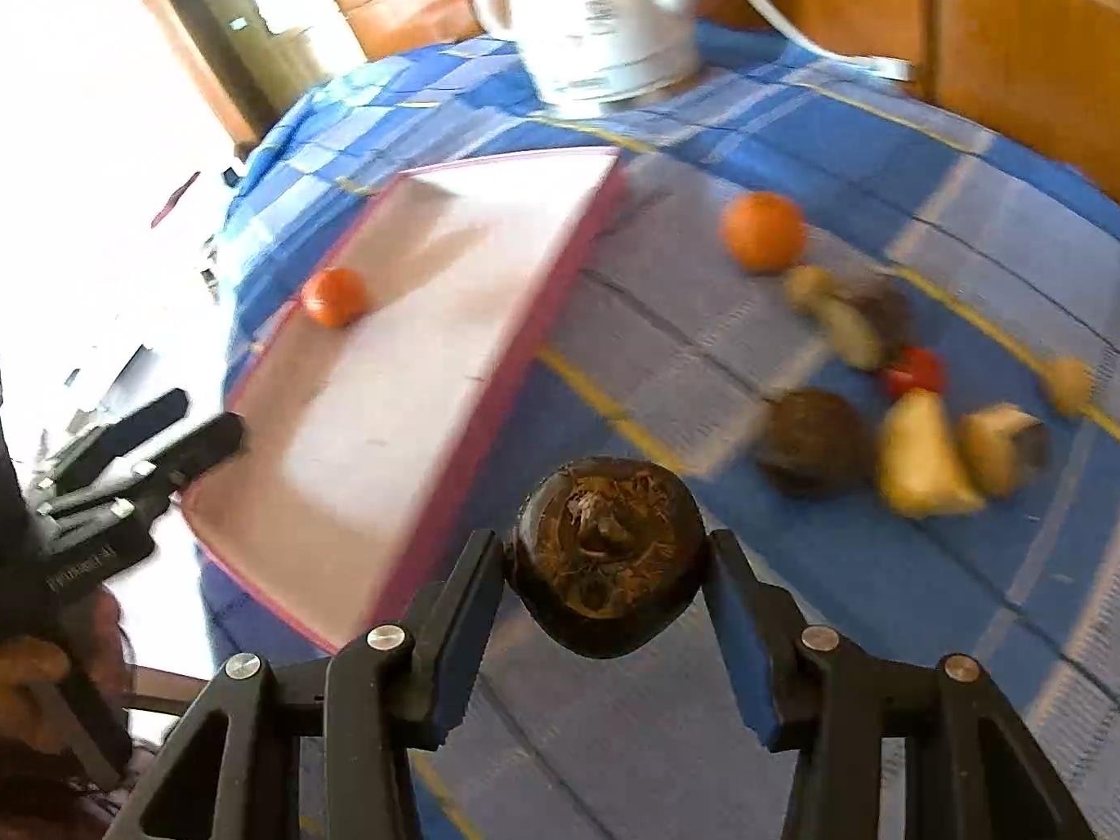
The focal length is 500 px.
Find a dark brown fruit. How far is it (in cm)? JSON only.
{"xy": [607, 563], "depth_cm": 10.6}
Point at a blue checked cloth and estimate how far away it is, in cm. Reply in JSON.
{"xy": [928, 593], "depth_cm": 14.4}
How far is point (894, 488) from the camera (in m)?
0.154
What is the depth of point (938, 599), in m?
0.142
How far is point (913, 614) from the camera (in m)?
0.142
